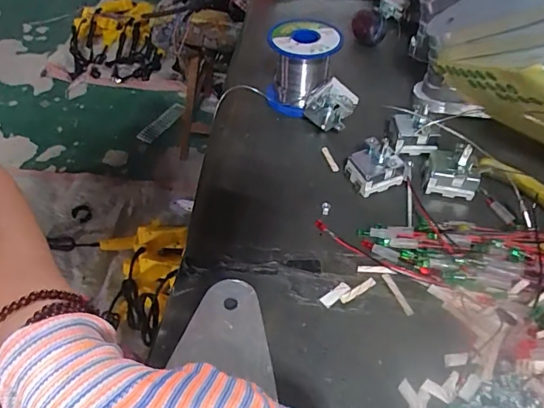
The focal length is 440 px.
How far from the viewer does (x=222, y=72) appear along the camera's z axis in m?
1.706

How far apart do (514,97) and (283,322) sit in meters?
0.229

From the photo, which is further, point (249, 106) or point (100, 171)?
point (100, 171)

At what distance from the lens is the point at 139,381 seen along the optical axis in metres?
0.166

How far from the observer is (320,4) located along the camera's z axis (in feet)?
2.020

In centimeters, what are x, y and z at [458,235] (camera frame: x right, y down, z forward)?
(12.7, 2.2, 30.5)

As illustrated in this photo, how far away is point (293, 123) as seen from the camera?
1.355 feet

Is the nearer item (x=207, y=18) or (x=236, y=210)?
(x=236, y=210)

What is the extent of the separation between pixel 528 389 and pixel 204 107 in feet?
5.363

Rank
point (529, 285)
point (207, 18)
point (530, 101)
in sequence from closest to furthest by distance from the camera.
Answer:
point (529, 285) < point (530, 101) < point (207, 18)

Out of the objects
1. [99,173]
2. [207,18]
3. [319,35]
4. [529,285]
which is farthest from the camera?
[99,173]

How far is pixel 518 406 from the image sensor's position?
244 mm

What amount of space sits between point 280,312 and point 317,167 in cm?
13.7

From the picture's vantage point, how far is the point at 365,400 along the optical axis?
0.252m

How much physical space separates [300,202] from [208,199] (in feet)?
0.239

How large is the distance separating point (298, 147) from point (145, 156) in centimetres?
126.5

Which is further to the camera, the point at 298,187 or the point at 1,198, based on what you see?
the point at 298,187

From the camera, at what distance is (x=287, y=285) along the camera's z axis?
29.4 cm

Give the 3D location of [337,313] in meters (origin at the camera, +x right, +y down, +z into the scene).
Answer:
(0.042, 0.070, 0.283)

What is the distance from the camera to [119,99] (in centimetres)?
175.0

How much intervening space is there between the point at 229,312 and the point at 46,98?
1.772 metres

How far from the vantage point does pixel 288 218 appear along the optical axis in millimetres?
336

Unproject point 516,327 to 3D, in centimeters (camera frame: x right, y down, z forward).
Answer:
(14.7, 7.4, 27.0)
